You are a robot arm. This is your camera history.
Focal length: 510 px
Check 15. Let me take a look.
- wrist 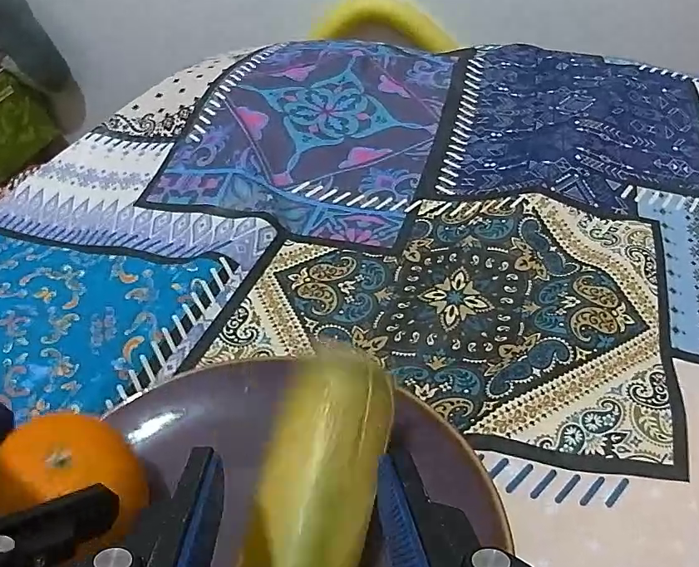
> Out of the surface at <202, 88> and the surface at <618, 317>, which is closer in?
Should be the surface at <618, 317>.
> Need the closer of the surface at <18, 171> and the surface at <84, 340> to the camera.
Should be the surface at <84, 340>.
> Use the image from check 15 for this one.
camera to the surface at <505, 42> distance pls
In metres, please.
Somewhere near 1.048 m.
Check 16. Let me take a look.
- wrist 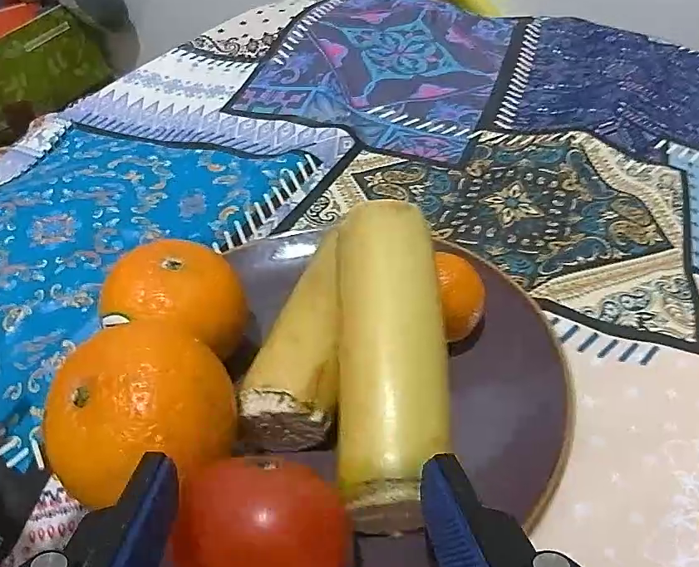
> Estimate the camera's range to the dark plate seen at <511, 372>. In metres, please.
About 0.190 m from the camera.
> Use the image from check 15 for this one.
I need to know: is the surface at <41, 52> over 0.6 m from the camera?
Yes.
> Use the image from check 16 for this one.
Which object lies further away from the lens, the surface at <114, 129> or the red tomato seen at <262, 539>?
The farther one is the surface at <114, 129>.
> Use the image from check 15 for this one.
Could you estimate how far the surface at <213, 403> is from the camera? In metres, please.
0.211 m or so.
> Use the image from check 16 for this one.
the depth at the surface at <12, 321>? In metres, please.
That's 0.240 m.
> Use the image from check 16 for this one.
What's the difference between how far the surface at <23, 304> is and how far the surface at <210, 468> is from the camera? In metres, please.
Roughly 0.121 m farther from the camera.
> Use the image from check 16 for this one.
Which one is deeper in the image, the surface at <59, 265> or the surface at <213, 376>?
The surface at <59, 265>, by depth.
